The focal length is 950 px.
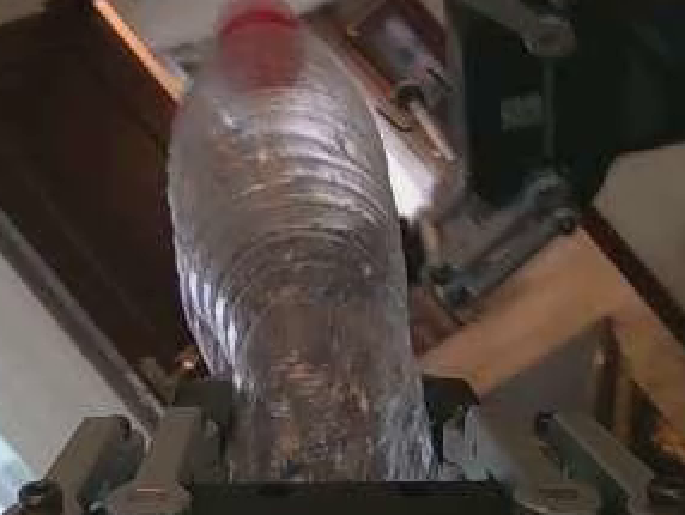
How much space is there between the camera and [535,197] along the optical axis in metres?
0.262

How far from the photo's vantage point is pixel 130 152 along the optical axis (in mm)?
2705

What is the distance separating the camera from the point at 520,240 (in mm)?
273

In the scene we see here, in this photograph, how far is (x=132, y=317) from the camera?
7.824 feet

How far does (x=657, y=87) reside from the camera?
0.238 metres

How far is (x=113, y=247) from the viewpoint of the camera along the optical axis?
8.072ft

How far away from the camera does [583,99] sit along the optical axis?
0.795ft
